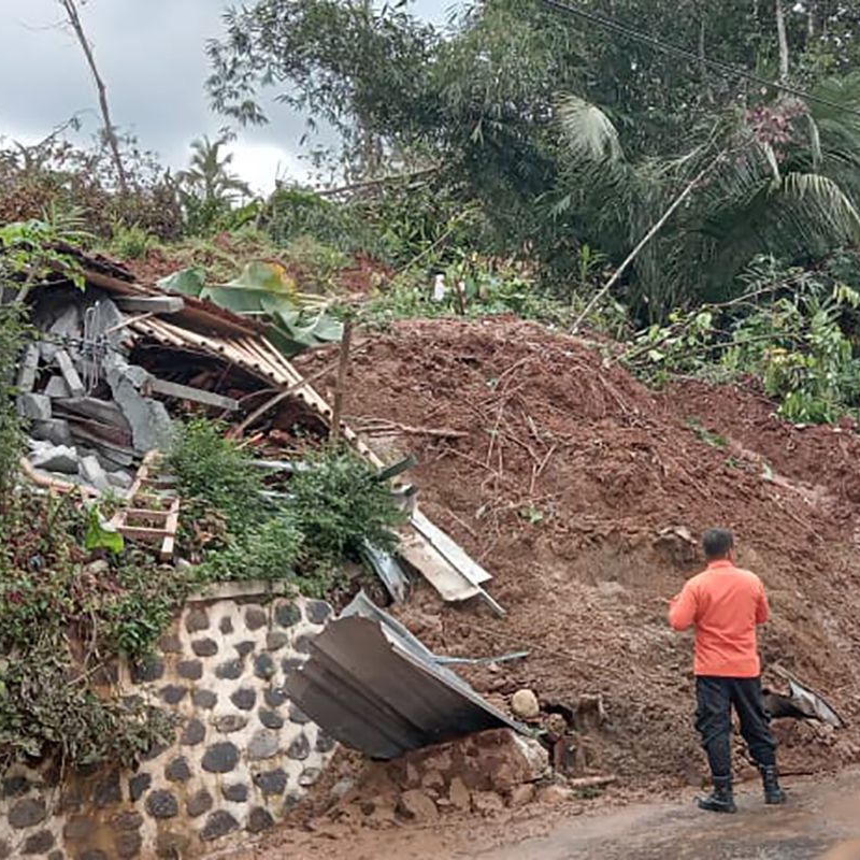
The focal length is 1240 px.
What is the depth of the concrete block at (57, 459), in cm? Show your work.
Endpoints: (29, 455), (79, 461)
True span ≈ 32.7 cm
Span in pixels = sqrt((79 - 29)^2 + (461 - 455)^2) = 50 px
Distance from the camera = focal length * true span / span in pixels = 1240 * 32.7 / 50 = 811.0 cm
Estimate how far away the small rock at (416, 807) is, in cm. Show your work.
Endpoints: (399, 804), (436, 804)
True span ≈ 21.2 cm
Span in pixels = 436 - 399 = 37 px
Distance from the camera = focal length * true span / span in pixels = 1240 * 21.2 / 37 = 710.5 cm
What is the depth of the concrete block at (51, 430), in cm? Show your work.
Endpoints: (31, 431), (70, 432)
True span ≈ 26.9 cm
Span in pixels = sqrt((70 - 31)^2 + (432 - 431)^2) = 39 px
Distance from the camera = focal length * true span / span in pixels = 1240 * 26.9 / 39 = 855.3 cm
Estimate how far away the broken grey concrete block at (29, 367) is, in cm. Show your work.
Endpoints: (34, 342), (23, 393)
True span ≈ 36.9 cm
Span in pixels = sqrt((34 - 23)^2 + (393 - 342)^2) = 52 px
Distance from the camera = focal length * true span / span in pixels = 1240 * 36.9 / 52 = 879.9 cm
